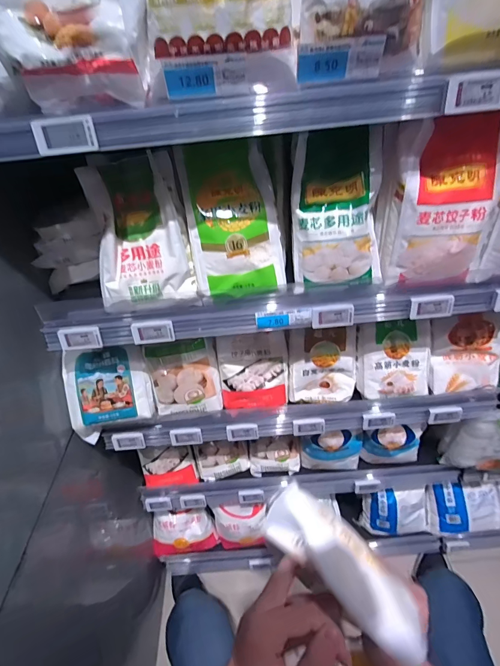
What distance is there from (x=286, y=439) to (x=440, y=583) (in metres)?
0.422

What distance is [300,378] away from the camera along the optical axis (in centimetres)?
73.9

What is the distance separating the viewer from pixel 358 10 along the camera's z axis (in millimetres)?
351

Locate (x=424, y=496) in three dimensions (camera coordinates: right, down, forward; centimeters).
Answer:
(52.4, 49.2, 104.4)

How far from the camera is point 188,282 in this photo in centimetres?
58.7

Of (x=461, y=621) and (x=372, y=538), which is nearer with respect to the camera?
(x=461, y=621)

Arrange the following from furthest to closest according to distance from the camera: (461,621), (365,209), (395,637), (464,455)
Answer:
(464,455), (461,621), (365,209), (395,637)

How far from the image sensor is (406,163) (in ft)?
1.565

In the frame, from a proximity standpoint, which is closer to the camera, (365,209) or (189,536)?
(365,209)

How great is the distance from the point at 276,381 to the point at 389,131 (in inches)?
19.10

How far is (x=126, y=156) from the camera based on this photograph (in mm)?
522

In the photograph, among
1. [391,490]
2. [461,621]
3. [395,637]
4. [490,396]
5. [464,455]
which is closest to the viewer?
[395,637]

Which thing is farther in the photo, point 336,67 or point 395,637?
point 336,67

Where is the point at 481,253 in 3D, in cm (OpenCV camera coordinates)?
(36.5, -12.6, 54.6)

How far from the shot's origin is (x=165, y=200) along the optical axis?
1.745ft

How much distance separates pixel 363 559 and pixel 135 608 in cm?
109.9

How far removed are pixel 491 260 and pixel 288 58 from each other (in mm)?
421

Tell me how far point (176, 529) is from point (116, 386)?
61.2 cm

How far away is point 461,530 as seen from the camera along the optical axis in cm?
102.7

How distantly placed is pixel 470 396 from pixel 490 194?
439 mm

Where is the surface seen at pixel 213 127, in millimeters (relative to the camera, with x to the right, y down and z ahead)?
(-46, -258, 436)

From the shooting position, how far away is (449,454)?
2.913 ft

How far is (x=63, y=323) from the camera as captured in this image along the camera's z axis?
61.5 cm
